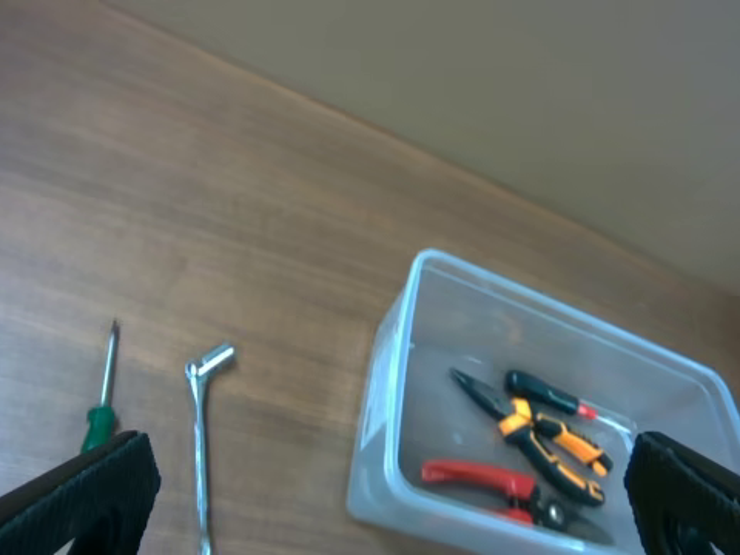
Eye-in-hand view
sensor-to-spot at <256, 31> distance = 55.0 cm
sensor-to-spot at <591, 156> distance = 59.9 cm
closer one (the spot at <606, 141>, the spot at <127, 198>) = the spot at <127, 198>
